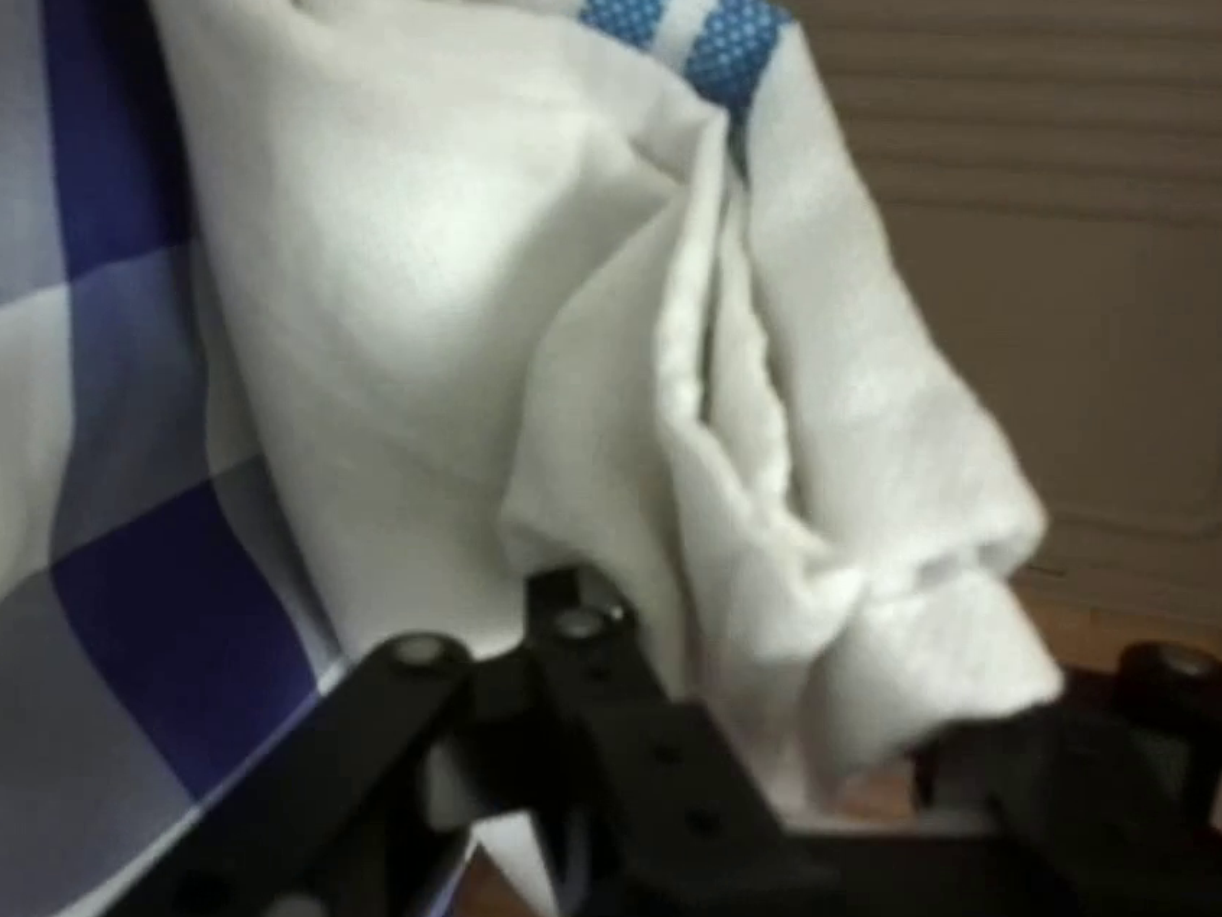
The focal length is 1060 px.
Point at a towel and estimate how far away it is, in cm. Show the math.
Pixel: (597, 367)
Edge pixels: (267, 458), (860, 183)
Size in pixels = √((860 - 267)² + (458 - 183)²) = 654 px
Actual size ≈ 9.1 cm
Distance from the camera = focal length · actual size / size in pixels = 1060 · 9.1 / 654 = 14.7 cm
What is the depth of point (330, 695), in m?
0.110
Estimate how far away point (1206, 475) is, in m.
0.307
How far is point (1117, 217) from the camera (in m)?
0.294
